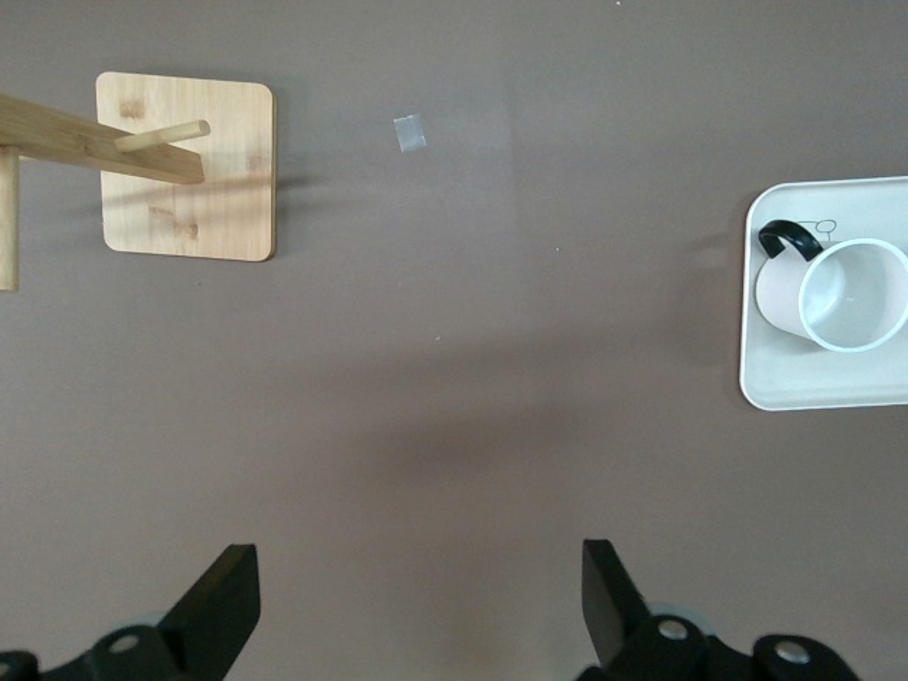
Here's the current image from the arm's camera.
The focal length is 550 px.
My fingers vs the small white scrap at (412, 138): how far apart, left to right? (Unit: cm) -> Something like 3.3cm left.
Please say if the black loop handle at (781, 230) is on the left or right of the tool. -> Right, no doubt.
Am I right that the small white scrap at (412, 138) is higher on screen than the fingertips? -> Yes.
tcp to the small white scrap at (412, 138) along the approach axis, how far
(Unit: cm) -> That'd be 36.5cm.
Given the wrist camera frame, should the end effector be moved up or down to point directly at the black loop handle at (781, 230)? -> Up.
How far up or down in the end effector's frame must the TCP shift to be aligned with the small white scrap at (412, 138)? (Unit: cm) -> It's 22.4cm up.
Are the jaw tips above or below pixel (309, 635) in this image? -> In the image, the jaw tips are above pixel (309, 635).
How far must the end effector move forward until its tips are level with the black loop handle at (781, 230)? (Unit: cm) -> It's 31.2cm.
